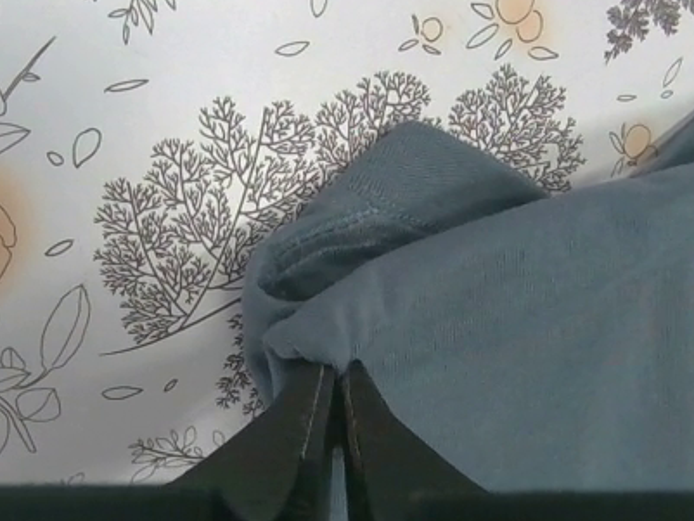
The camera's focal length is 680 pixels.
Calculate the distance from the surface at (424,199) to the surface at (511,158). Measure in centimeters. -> Close to 3.1 centimeters.
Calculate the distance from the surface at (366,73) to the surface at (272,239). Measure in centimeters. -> Close to 4.5 centimeters.
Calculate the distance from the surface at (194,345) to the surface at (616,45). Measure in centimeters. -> Close to 13.8 centimeters.
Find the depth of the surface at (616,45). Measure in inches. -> Roughly 7.4 inches.
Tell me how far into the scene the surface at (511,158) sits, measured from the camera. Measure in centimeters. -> 18.4 centimeters.
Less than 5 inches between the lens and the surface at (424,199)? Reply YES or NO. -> NO.
